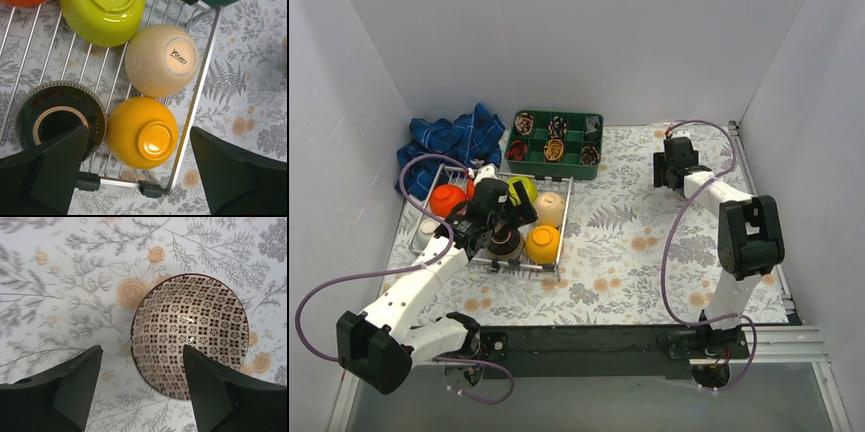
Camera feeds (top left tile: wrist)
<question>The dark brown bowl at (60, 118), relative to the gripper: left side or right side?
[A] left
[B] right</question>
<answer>A</answer>
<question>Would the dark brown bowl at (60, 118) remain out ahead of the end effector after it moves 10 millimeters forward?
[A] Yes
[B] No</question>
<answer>A</answer>
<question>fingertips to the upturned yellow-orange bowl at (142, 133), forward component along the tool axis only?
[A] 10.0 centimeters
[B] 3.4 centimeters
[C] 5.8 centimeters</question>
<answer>B</answer>
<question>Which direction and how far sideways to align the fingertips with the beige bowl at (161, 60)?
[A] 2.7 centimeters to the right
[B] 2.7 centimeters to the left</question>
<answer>A</answer>
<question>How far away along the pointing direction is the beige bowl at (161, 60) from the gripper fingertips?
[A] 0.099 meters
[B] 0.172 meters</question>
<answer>A</answer>
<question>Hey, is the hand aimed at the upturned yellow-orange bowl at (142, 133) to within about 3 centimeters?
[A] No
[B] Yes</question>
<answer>A</answer>
